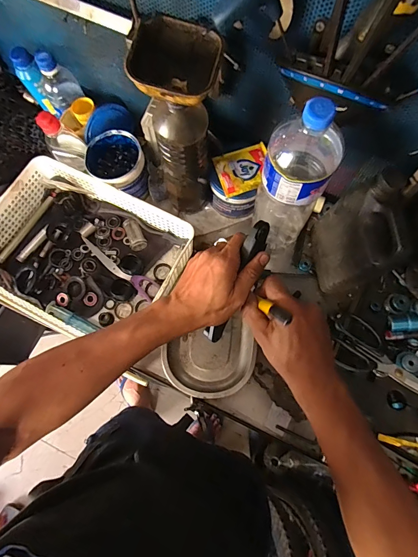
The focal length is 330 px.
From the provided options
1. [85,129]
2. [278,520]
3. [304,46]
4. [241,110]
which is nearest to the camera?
[304,46]

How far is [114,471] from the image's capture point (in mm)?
392

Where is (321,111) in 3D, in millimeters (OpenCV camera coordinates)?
(114, -170, 334)

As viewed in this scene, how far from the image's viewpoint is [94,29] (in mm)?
489

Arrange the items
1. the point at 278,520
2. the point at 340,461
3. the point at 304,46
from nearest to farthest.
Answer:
1. the point at 340,461
2. the point at 304,46
3. the point at 278,520

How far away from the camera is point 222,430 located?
1274 millimetres

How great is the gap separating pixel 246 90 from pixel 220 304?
0.33 meters

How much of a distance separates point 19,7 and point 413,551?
0.85 metres

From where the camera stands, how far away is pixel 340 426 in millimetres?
341

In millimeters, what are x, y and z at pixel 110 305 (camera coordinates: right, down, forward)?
(-175, 49, 586)

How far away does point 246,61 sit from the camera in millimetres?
452

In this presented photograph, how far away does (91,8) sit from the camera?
44.3 cm

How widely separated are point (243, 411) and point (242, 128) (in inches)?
18.08

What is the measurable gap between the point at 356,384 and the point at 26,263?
0.59 metres

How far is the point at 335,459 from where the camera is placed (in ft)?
1.10

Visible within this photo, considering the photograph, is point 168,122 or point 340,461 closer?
point 340,461

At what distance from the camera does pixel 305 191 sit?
0.41m

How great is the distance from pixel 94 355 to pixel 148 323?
6.8 centimetres

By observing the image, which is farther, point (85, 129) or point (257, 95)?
point (85, 129)

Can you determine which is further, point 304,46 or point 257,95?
point 257,95

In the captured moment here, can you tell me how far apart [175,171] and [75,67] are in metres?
0.28

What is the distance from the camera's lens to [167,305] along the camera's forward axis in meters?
0.40

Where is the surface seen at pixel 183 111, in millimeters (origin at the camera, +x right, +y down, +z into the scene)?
(-32, -207, 408)
